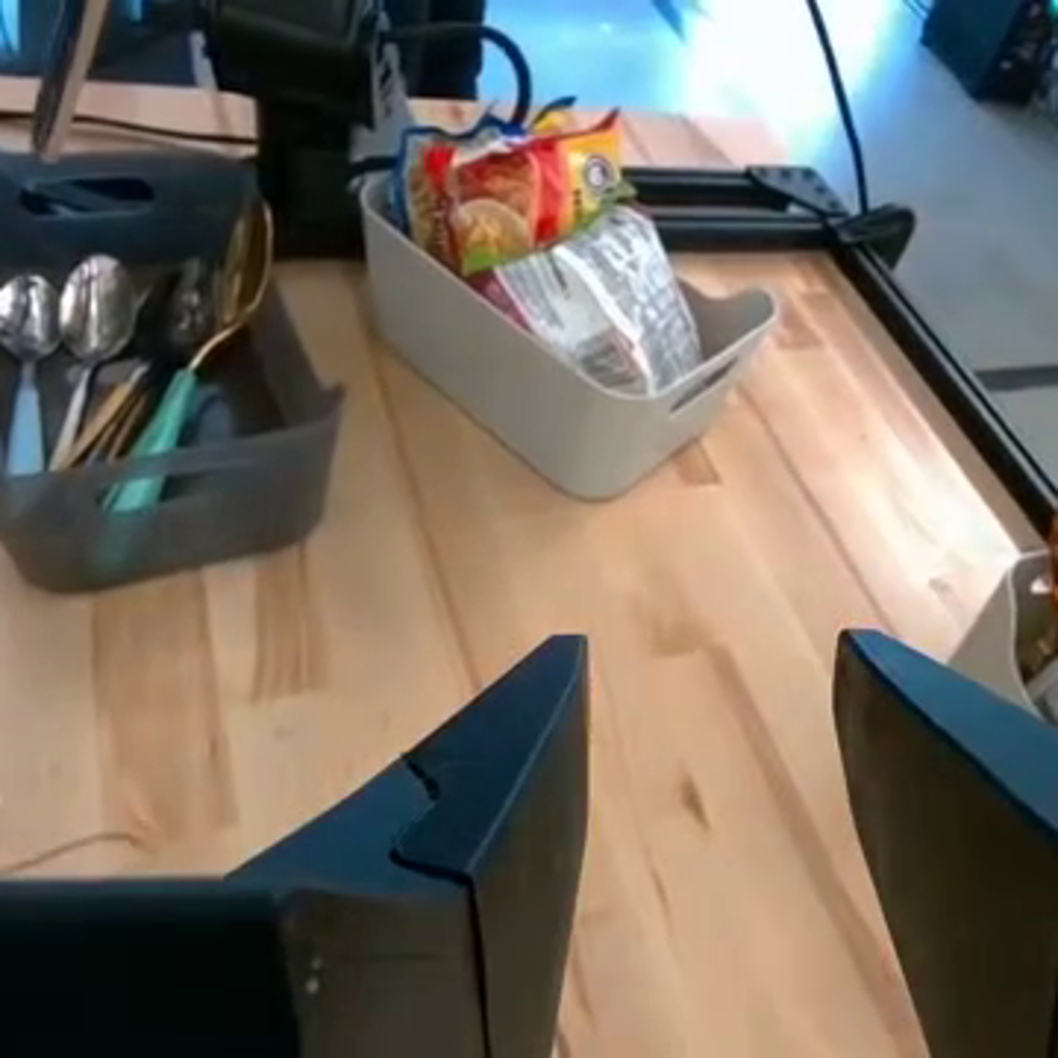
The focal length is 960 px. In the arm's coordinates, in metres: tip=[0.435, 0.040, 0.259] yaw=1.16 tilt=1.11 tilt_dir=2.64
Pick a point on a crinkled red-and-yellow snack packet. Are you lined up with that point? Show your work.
Crinkled red-and-yellow snack packet: at (506, 186)
Going straight down, the gripper lands: below the picture
Error right in the picture: about -0.051 m
Error up in the picture: about 0.374 m
Picture right, in the arm's axes = (cos(yaw), sin(yaw)) = (cos(1.16), sin(1.16)) = (0.399, 0.917)
Picture up, in the arm's axes = (-sin(yaw), cos(yaw)) = (-0.917, 0.399)
Move = error right * picture right + error up * picture up = -0.051 * (0.399, 0.917) + 0.374 * (-0.917, 0.399) = (-0.363, 0.102) m
New position = tip + move = (0.435, 0.040) + (-0.363, 0.102) = (0.072, 0.142) m
Distance to move = sqrt((-0.363)^2 + 0.102^2) = 0.377 m
Lined up (within 0.02 m)? 0.377 >= 0.02, so no
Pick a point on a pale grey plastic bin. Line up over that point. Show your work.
Pale grey plastic bin: at (559, 412)
Going straight down, the gripper lands: below the picture
Error right in the picture: about -0.010 m
Error up in the picture: about 0.281 m
Picture right, in the arm's axes = (cos(yaw), sin(yaw)) = (cos(1.16), sin(1.16)) = (0.399, 0.917)
Picture up, in the arm's axes = (-sin(yaw), cos(yaw)) = (-0.917, 0.399)
Move = error right * picture right + error up * picture up = -0.010 * (0.399, 0.917) + 0.281 * (-0.917, 0.399) = (-0.262, 0.103) m
New position = tip + move = (0.435, 0.040) + (-0.262, 0.103) = (0.173, 0.143) m
Distance to move = sqrt((-0.262)^2 + 0.103^2) = 0.282 m
Lined up already (within 0.02 m)? 0.282 >= 0.02, so no
